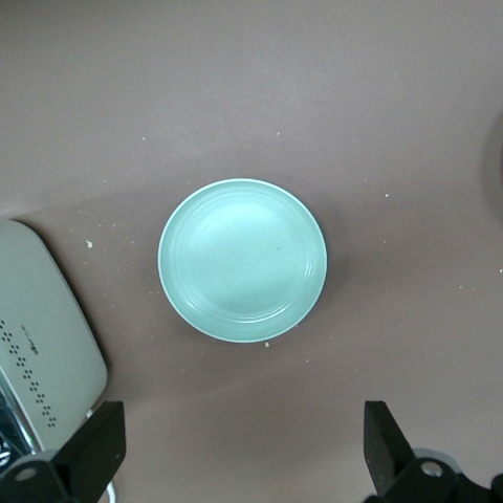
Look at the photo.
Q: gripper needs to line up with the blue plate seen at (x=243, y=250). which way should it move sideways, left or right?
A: Left
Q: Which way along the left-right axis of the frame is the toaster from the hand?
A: Left
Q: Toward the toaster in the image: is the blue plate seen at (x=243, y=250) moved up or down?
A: Down
